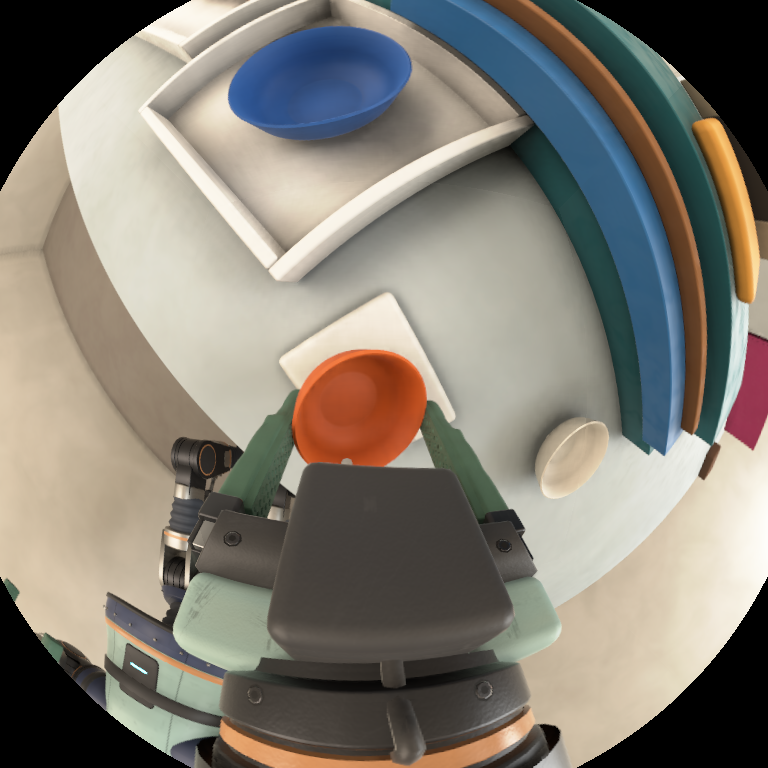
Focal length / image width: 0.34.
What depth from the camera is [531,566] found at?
0.046m

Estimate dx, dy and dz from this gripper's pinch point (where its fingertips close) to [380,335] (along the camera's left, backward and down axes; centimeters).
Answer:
(-1.1, -1.5, -5.0)

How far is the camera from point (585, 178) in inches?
3.58

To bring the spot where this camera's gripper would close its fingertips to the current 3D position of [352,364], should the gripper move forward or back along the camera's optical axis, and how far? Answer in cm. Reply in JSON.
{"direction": "back", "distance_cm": 1.9}

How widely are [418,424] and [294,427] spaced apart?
0.076m

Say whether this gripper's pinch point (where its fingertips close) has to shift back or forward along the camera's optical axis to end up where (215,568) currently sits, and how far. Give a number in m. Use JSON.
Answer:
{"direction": "back", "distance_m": 0.131}

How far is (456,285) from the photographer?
0.598 feet

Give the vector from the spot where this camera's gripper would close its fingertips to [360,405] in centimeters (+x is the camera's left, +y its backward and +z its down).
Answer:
(0.2, 0.2, -0.1)

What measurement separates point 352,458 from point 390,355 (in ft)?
0.239

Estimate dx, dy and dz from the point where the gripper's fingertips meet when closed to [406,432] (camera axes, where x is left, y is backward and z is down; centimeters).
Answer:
(-2.7, 0.4, 1.6)

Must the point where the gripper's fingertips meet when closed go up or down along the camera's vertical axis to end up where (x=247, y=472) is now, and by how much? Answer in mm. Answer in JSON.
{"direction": "down", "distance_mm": 17}

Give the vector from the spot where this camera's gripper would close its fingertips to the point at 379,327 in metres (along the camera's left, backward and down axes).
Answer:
(-0.010, -0.013, -0.055)

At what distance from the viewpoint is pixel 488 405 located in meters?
0.221

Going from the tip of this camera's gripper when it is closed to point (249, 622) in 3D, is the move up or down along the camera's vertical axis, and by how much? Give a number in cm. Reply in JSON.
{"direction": "down", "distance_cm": 2.8}

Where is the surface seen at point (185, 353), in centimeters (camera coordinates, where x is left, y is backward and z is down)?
(17.8, -18.4, -2.7)

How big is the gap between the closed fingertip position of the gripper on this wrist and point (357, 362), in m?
0.033

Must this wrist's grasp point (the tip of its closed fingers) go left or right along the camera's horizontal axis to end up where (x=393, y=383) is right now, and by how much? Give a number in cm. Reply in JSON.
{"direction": "right", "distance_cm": 1.9}

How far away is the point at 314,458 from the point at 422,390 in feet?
0.239

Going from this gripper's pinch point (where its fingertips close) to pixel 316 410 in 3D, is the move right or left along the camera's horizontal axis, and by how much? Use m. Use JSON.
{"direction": "left", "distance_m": 0.027}

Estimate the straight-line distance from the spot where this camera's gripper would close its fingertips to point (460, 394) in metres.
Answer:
0.092
